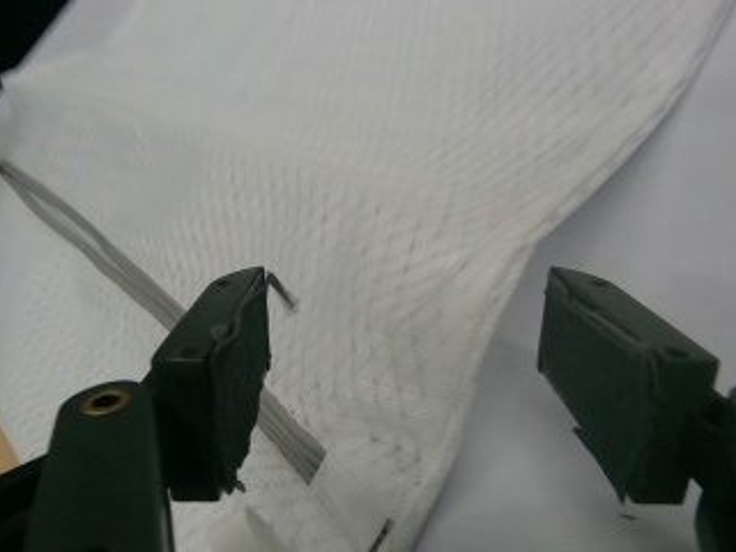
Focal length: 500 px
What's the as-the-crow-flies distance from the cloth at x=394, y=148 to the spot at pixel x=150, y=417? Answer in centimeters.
I get 14.3 cm.

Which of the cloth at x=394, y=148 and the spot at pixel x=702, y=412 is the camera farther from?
The cloth at x=394, y=148 is further away.

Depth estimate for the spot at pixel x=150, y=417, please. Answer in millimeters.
Approximately 64 mm.

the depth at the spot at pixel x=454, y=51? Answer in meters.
It's 0.199 m away.

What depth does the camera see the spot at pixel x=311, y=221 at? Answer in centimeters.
Looks like 17.8 cm.

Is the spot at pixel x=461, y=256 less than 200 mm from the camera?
yes

